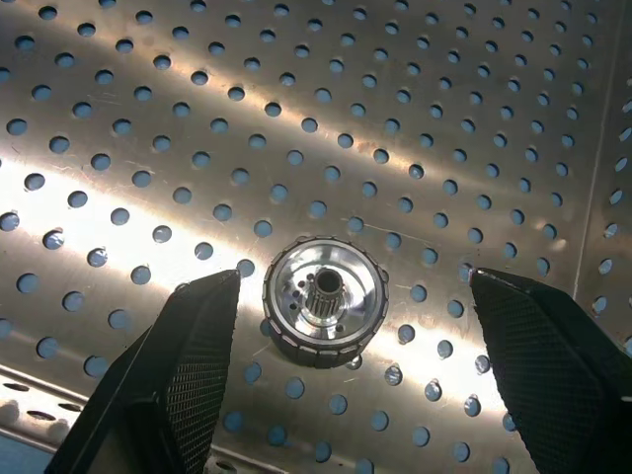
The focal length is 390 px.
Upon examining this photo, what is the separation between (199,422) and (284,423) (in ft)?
0.382

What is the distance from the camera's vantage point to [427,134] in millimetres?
229

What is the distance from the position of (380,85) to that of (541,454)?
207 mm

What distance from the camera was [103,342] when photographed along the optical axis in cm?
17.6

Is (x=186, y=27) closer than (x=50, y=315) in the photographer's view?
No

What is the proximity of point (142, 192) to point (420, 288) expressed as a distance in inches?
5.93

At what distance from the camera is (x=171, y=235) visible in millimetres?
193

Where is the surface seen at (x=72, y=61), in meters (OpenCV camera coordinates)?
(-0.129, -0.094, 0.208)

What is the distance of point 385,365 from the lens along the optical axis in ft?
0.621

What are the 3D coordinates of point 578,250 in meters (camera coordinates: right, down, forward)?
(0.155, 0.008, 0.225)

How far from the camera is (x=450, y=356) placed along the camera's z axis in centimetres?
19.6

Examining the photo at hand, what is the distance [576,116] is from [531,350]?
241mm

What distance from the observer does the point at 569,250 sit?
0.224 m

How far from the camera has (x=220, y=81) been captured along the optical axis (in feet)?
0.717

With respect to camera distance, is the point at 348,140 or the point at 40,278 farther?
the point at 348,140

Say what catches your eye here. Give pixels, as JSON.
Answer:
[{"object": "roller", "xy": [326, 301]}]

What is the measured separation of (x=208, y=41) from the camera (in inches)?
8.78
